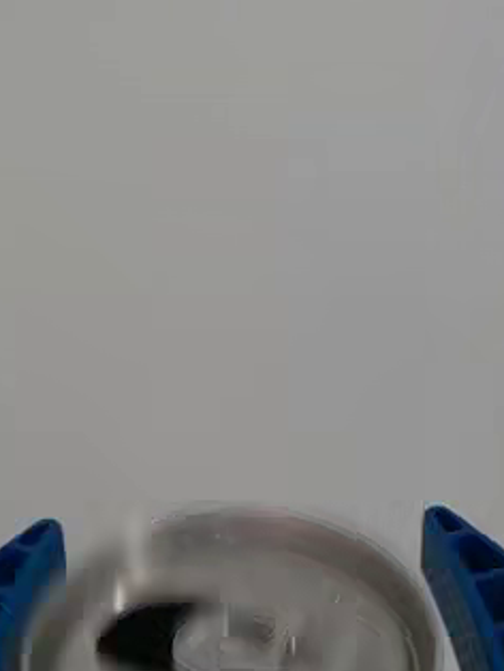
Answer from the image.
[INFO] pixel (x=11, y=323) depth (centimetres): 23
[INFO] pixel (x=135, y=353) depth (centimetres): 27
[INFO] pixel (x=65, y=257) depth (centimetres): 24
